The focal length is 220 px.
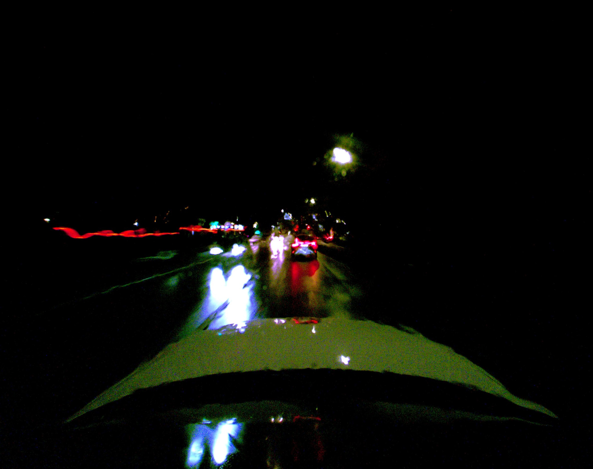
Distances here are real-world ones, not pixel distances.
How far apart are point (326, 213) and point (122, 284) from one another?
72.9 ft

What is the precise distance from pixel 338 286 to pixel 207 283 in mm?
4136

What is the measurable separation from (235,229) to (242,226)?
5647 mm

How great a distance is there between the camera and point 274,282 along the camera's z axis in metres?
7.19

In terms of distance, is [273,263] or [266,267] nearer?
[266,267]

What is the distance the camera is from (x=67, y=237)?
1029 cm

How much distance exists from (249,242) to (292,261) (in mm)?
3236

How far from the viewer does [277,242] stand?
47689mm

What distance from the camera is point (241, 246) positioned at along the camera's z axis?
13.5 metres

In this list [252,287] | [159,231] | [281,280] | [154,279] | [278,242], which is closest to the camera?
[252,287]

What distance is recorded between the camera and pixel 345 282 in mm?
7312

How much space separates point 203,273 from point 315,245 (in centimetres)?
675

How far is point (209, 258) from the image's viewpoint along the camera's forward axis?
46.2 ft

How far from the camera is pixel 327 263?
11.9 meters

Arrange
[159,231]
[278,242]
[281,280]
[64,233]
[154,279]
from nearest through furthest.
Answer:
1. [281,280]
2. [154,279]
3. [64,233]
4. [159,231]
5. [278,242]

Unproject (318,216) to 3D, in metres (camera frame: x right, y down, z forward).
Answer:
(3.08, -2.88, 38.98)

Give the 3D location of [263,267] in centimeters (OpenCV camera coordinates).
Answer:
(-177, 160, 1050)

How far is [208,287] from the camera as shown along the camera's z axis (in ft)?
21.6

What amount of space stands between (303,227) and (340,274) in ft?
88.9

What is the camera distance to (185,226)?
26101 mm

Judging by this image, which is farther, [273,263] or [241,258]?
[241,258]

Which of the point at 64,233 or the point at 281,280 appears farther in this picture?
the point at 64,233

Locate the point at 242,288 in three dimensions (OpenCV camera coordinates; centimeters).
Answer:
(-169, 160, 649)
